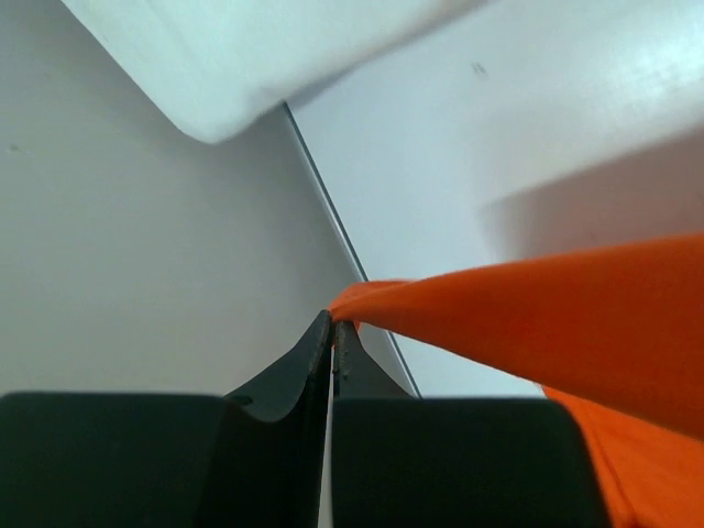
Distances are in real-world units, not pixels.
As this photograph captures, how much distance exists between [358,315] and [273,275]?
21.9cm

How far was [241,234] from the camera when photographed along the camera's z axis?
349 millimetres

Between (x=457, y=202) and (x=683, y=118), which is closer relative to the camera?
(x=683, y=118)

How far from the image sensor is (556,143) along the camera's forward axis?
0.165 m

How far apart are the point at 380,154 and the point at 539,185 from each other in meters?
0.098

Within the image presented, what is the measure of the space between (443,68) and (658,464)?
21.0 cm

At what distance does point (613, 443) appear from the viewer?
214 mm

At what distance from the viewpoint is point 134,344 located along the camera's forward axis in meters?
0.306

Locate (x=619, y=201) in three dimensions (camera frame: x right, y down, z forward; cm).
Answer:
(9.8, -2.4, 15.6)

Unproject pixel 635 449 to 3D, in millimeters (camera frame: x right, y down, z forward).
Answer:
(138, 88, 208)

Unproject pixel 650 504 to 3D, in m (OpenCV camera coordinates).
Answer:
(0.147, 0.116, 0.211)

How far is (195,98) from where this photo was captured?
0.829ft

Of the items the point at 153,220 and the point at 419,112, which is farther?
the point at 153,220

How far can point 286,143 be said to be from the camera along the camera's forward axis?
14.06 inches

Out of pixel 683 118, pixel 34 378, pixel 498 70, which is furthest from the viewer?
pixel 34 378

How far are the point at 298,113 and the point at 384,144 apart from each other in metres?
0.085

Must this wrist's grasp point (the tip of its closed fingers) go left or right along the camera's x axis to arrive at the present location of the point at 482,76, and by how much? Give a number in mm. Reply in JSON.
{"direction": "right", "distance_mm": 60}

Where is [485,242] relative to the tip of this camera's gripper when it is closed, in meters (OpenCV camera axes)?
(0.073, -0.029, 0.066)

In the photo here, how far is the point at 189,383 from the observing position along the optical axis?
0.321m

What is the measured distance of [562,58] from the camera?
150 millimetres

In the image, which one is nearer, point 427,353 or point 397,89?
point 397,89

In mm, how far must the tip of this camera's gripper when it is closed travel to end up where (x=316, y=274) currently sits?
225

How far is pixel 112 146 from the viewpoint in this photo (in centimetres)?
31.0

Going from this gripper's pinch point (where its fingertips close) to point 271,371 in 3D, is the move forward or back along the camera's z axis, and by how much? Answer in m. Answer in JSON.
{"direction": "back", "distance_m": 0.058}

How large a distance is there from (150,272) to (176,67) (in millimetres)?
146

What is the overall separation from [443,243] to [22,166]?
27.8 centimetres

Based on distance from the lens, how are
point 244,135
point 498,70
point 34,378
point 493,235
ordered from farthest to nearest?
1. point 244,135
2. point 34,378
3. point 493,235
4. point 498,70
